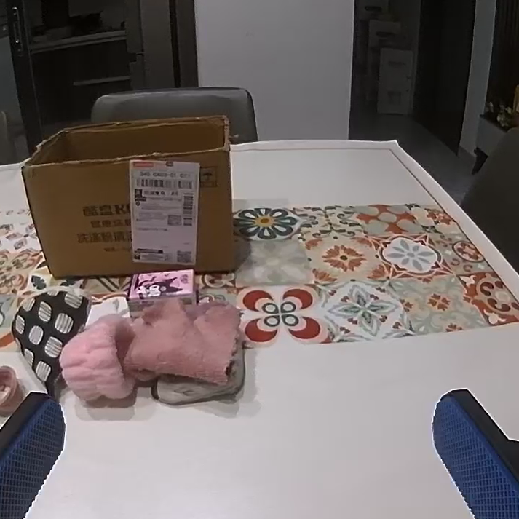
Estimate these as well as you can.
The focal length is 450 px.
### The fluffy pink cloth at pixel (x=175, y=341) narrower than 6 cm?
a. Yes b. No
b

### The fluffy pink cloth at pixel (x=175, y=341) stays put; if you carried the cardboard box at pixel (x=78, y=173) there, would you move it right or left across the image?
a. right b. left
a

### To get to the cardboard box at pixel (x=78, y=173), what vertical direction in the photo does the fluffy pink cloth at pixel (x=175, y=341) need to move in?
a. up b. down
a

